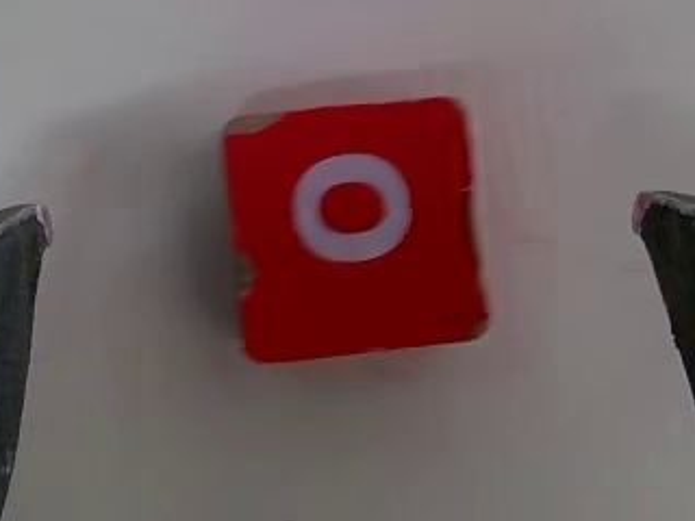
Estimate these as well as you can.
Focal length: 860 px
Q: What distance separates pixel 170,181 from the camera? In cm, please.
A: around 11.0 cm
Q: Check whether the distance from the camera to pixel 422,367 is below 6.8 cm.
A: no
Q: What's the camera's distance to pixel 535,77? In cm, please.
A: around 11.5 cm
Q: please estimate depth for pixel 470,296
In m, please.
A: around 0.108 m
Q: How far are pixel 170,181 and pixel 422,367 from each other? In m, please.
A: around 0.040 m
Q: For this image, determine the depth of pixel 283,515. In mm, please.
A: around 110 mm
